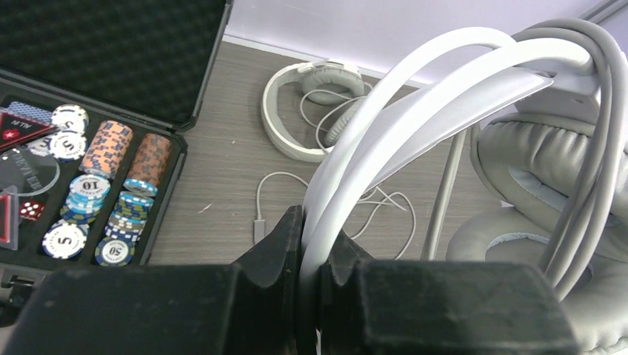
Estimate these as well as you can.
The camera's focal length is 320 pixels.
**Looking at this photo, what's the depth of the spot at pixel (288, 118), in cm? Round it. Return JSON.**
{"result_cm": 60}

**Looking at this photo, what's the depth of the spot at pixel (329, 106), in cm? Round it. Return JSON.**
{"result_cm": 64}

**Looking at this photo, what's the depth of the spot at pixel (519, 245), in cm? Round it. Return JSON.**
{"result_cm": 20}

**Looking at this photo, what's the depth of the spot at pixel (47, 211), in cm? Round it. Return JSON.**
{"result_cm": 36}

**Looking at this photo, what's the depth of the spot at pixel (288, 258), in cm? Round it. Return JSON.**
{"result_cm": 9}

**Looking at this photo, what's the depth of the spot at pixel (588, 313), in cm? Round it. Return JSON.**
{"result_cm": 16}

